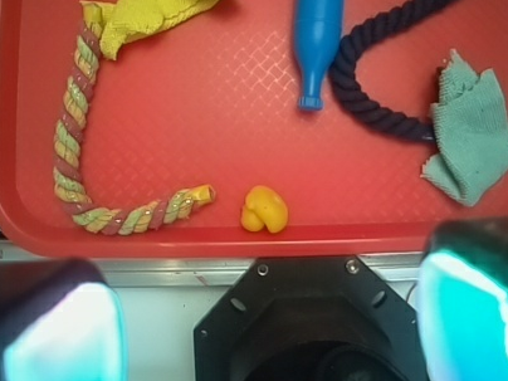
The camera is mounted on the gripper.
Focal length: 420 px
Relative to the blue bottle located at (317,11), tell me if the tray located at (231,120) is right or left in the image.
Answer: left
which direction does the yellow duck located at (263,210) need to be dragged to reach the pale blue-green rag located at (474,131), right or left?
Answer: right
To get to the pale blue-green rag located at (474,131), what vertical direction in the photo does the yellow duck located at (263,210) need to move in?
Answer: up
